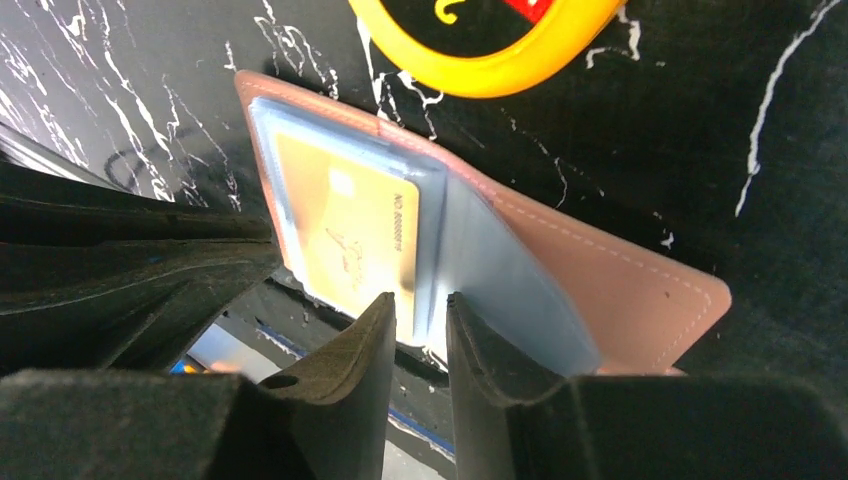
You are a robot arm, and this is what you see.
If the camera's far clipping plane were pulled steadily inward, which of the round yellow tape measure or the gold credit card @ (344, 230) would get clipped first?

the gold credit card

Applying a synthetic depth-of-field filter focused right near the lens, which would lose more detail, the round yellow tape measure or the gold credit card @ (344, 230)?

the gold credit card

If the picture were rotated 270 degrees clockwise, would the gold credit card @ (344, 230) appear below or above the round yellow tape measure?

below

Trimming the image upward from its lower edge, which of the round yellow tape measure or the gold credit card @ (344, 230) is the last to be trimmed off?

the round yellow tape measure

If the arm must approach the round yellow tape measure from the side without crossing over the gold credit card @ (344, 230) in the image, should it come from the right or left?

right

